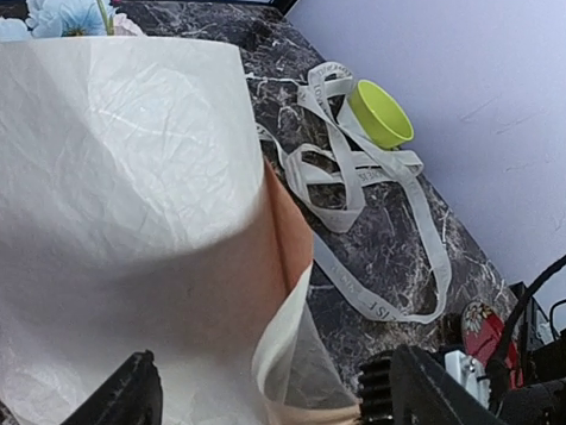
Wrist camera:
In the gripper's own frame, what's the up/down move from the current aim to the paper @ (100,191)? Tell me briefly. 2.0 cm up relative to the gripper axis.
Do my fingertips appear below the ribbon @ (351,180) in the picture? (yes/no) Yes.
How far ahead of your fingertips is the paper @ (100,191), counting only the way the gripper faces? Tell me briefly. 5.6 cm ahead.
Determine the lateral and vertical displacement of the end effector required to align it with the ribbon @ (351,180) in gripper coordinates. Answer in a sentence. Shift 9.3 cm right and 13.0 cm down.
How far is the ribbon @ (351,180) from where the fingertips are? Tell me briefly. Roughly 38.8 cm.
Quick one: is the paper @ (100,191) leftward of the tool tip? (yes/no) yes
